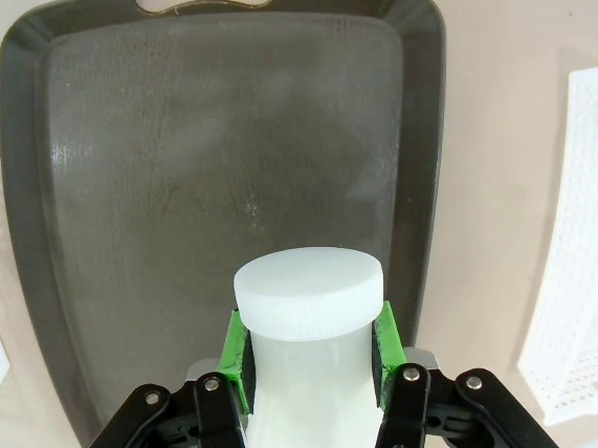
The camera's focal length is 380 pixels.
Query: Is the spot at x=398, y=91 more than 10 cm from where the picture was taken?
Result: Yep.
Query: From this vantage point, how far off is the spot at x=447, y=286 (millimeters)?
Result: 271 mm.
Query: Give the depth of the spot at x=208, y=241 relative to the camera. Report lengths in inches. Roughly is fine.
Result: 10 in.
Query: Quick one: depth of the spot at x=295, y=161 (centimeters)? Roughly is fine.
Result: 23 cm.
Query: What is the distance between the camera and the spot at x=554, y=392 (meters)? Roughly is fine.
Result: 0.23 m.
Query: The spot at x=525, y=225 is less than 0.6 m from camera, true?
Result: Yep.
